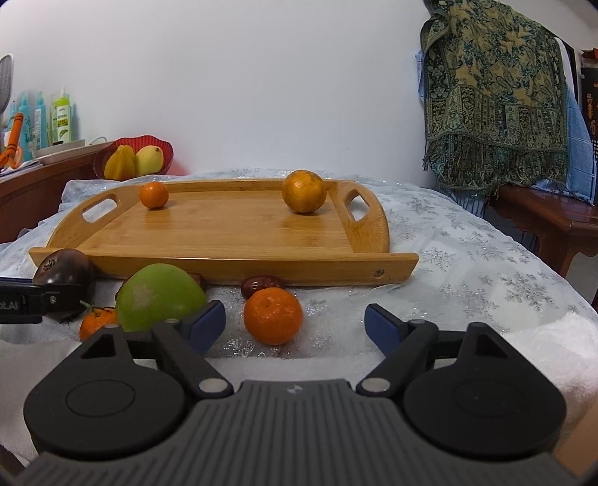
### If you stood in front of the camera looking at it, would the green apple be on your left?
no

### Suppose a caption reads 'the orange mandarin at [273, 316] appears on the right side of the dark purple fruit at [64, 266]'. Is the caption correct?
yes

